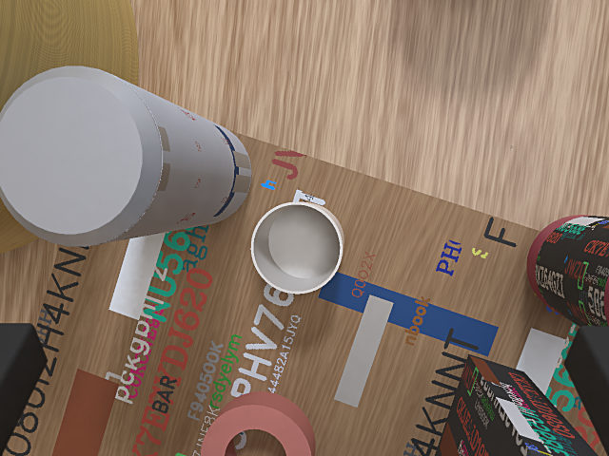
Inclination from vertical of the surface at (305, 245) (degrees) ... 90°
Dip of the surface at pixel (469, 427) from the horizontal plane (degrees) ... 90°
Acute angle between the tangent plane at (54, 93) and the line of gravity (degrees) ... 90°
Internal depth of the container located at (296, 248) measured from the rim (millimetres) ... 35 mm
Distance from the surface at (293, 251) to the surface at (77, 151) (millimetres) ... 145 mm
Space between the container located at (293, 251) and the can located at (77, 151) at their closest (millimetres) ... 17 mm
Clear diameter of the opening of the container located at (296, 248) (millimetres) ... 39 mm
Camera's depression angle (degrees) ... 83°
